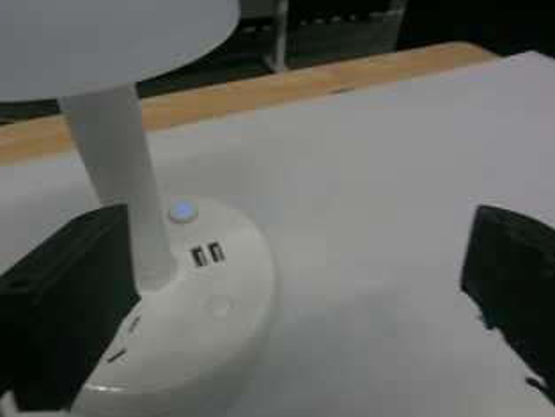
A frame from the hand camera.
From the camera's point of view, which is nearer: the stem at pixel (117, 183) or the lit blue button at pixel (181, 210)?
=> The stem
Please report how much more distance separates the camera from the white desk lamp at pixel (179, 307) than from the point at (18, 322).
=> 108 mm
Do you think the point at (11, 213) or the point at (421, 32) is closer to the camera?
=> The point at (11, 213)
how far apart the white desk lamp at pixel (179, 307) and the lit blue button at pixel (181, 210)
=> 59 mm
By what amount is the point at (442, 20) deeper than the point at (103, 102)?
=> 922 mm
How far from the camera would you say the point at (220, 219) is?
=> 208 mm
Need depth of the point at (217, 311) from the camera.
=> 168 mm
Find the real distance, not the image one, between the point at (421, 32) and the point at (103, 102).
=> 1197 mm
